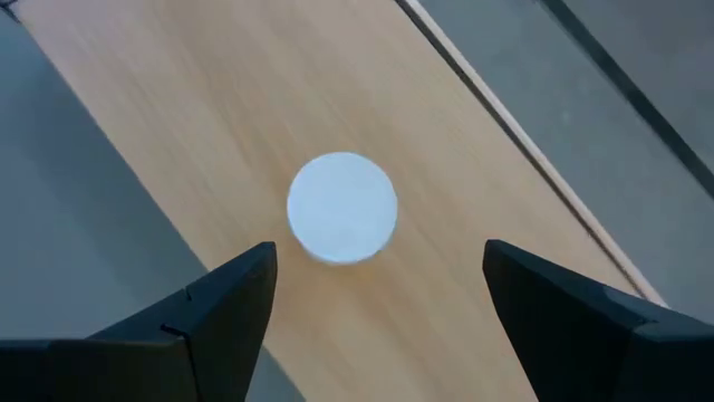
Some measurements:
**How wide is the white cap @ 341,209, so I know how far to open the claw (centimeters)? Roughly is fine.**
4 centimeters

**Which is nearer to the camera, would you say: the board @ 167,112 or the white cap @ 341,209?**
the white cap

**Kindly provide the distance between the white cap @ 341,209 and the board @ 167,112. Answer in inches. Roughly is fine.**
5 inches

